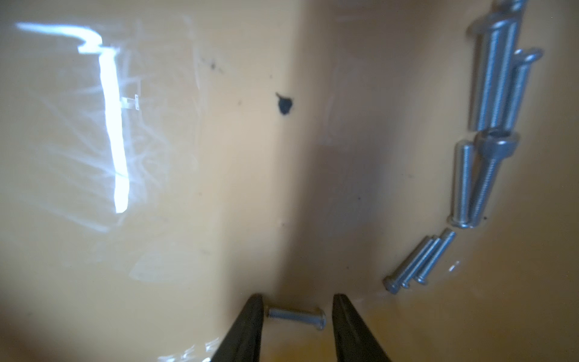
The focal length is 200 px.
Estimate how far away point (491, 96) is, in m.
0.081
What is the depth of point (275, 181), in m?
0.077
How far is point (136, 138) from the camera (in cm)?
6.3
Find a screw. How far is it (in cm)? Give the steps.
Location: (447, 236)
Endpoints: (419, 282), (452, 230)
Apparent size = √((452 − 419)² + (282 − 230)²) = 62 px
True size ≈ 3.2 cm
Depth = focal length × true size ÷ apparent size = 200 × 3.2 ÷ 62 = 10.3 cm
